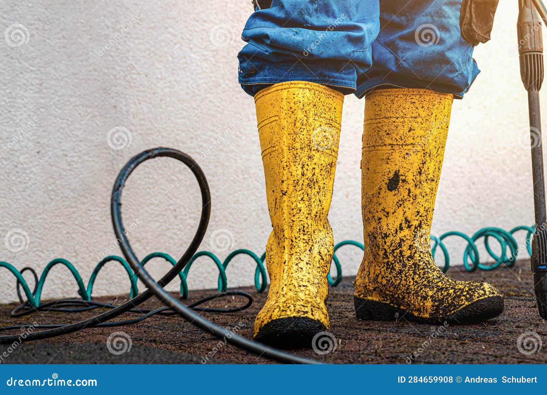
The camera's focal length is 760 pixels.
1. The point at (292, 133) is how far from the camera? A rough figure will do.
116 cm.
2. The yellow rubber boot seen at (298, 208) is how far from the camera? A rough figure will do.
116 cm.
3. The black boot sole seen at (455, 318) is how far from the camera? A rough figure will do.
122 cm.
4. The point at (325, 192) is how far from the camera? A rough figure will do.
118 cm.
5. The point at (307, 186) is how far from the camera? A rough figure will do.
116 cm.
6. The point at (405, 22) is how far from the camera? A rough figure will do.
132 cm.
